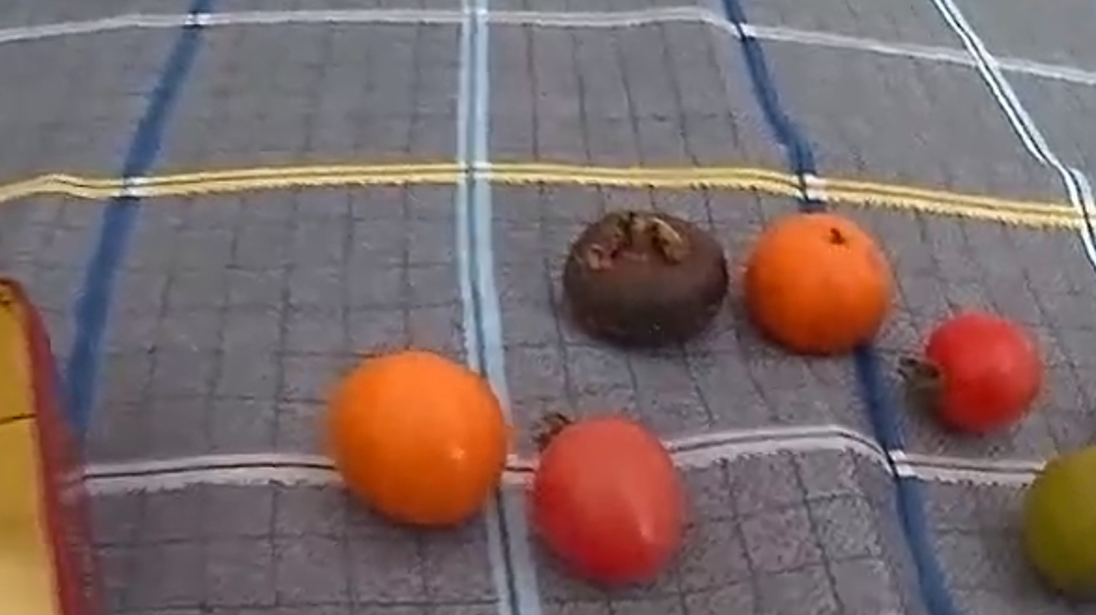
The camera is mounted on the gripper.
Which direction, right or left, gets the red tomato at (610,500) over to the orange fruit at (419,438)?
Left.
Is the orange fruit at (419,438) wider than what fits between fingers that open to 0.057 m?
No.
